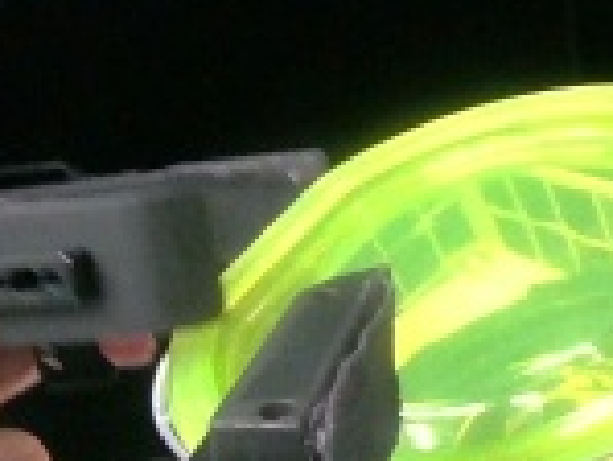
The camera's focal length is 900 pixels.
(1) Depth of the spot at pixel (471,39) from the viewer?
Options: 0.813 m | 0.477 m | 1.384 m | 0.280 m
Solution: 1.384 m
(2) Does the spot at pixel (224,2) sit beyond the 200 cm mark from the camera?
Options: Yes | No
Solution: No
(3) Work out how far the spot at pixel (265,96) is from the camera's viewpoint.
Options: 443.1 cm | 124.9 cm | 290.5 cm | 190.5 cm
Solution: 124.9 cm
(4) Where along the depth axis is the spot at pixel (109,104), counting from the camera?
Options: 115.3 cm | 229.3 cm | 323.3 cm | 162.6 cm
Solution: 115.3 cm
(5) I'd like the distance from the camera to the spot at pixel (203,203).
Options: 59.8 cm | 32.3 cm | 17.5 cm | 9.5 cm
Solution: 17.5 cm
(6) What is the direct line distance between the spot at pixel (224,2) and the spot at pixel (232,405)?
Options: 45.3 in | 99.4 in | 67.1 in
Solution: 45.3 in
